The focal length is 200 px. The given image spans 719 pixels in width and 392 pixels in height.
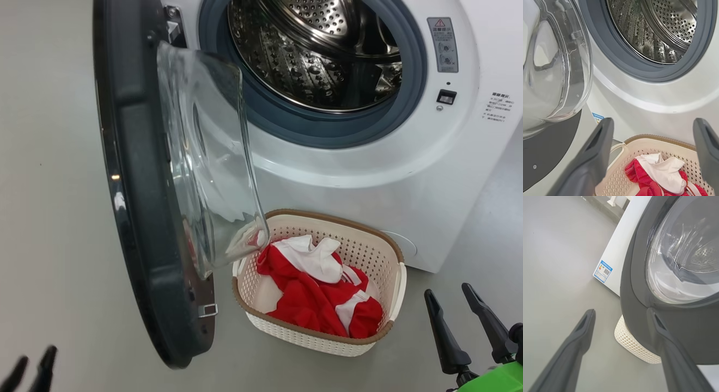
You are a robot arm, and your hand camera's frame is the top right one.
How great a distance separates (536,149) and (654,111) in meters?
0.274

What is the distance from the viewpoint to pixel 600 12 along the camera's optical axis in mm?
503

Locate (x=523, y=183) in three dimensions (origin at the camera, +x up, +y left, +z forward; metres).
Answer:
(-0.135, 0.154, 0.341)

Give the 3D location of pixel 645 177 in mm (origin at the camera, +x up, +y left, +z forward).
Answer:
(-207, -64, 531)

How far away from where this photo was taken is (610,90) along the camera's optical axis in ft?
1.914

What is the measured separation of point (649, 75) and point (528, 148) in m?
0.285

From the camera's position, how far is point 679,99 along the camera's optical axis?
0.453 meters

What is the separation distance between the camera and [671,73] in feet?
1.387

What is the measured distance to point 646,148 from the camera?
1.865 feet

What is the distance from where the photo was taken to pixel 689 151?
485 mm

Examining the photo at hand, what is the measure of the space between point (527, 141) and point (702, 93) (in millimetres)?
329

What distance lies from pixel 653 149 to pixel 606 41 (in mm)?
316

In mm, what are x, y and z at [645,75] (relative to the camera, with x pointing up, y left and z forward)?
(55, -58, 486)

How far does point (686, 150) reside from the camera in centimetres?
49.2

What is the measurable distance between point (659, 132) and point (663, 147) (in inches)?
1.61

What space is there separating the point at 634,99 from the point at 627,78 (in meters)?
0.063

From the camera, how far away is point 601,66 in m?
0.574

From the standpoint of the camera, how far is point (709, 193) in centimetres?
47.1
